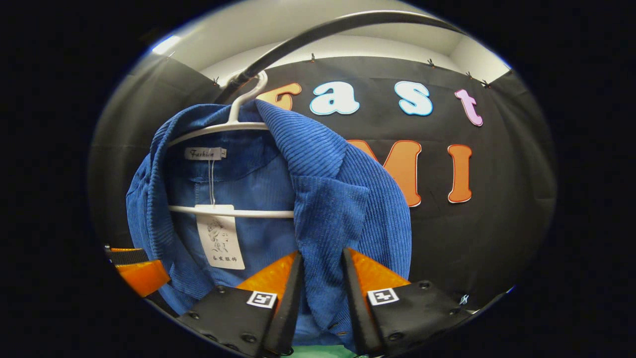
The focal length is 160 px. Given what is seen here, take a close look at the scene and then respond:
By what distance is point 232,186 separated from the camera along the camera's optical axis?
164 mm

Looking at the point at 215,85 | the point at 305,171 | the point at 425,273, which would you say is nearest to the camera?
the point at 305,171

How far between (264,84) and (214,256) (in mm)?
253

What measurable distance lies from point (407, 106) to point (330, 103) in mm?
393

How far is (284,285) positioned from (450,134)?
2.886 ft

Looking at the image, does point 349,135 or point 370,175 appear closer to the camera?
point 370,175

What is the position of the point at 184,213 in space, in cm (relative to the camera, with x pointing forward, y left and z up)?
(14.6, 17.4, -4.4)

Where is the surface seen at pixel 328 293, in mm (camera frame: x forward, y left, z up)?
(126, -10, -128)

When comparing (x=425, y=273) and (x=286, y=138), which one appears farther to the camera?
(x=425, y=273)

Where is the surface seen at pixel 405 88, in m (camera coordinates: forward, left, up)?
(0.617, -0.457, 0.567)

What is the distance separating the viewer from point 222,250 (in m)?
0.157

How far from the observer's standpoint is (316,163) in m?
0.138

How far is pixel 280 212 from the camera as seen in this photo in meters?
0.160

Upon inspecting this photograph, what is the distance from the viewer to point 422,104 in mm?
591

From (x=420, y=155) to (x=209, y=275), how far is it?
0.812m

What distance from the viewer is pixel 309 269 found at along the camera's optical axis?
0.131 m

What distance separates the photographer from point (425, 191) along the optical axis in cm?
59.5

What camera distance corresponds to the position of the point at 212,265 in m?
0.154

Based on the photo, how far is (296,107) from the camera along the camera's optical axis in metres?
0.755

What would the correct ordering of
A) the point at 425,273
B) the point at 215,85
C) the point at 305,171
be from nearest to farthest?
the point at 305,171 < the point at 425,273 < the point at 215,85

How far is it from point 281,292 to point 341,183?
0.112 m

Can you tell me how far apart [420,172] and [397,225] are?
57.6cm
